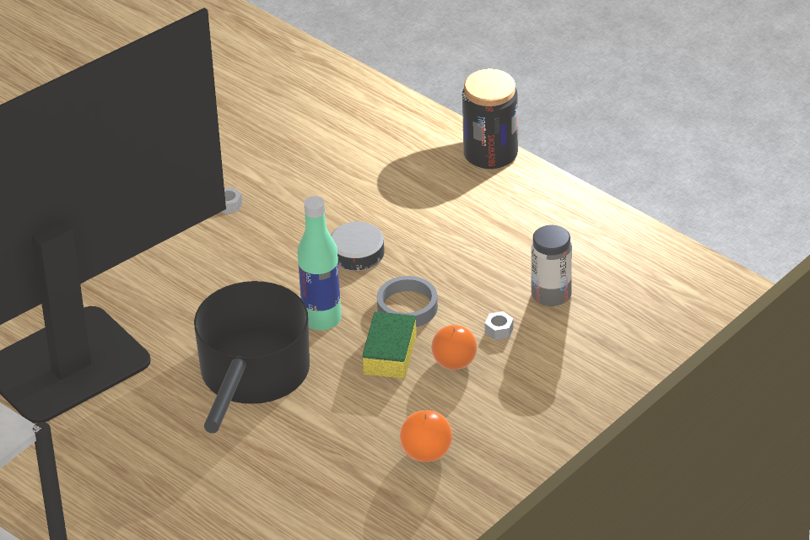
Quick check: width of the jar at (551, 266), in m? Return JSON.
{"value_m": 0.06}
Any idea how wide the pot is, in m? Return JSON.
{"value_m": 0.16}
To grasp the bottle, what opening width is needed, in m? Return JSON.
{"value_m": 0.06}
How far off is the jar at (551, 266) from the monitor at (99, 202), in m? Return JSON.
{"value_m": 0.69}
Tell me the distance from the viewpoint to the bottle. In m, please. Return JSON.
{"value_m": 4.63}
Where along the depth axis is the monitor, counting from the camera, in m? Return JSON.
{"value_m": 4.53}
